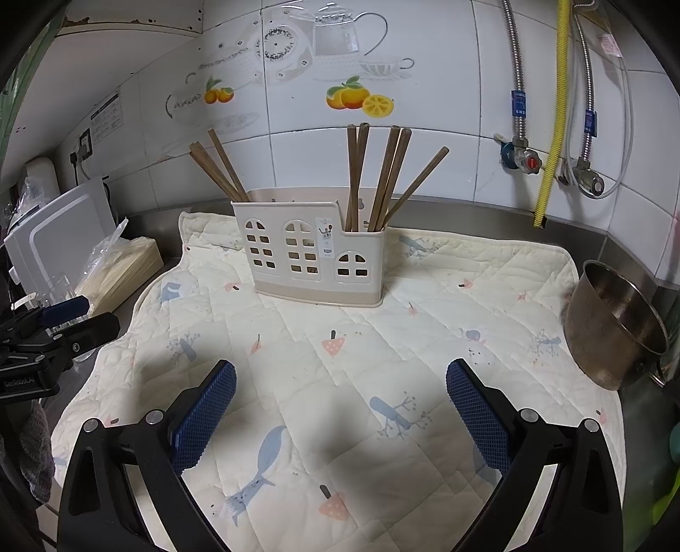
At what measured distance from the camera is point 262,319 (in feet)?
1.096

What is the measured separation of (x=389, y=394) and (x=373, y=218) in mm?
179

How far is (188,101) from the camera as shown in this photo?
1.093 ft

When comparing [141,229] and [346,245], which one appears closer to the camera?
[346,245]

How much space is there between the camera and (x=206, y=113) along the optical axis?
0.348 m

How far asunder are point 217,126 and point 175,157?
5.07 inches

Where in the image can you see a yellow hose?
(561, 110)

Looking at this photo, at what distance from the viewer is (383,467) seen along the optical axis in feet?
0.576

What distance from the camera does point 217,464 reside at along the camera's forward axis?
17.6 centimetres

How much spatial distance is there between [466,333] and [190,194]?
556 millimetres

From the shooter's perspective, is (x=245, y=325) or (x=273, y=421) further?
(x=245, y=325)

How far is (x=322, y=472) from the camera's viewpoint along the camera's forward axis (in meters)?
0.175

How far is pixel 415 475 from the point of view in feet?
0.543

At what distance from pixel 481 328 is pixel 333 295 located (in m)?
0.199

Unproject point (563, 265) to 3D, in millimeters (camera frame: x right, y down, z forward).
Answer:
(392, -41, 332)

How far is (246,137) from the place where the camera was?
372 mm

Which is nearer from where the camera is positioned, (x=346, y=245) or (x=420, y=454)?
(x=420, y=454)

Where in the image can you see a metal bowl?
[616, 327]

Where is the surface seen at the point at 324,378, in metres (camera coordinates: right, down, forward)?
(-0.015, 0.091, 0.255)
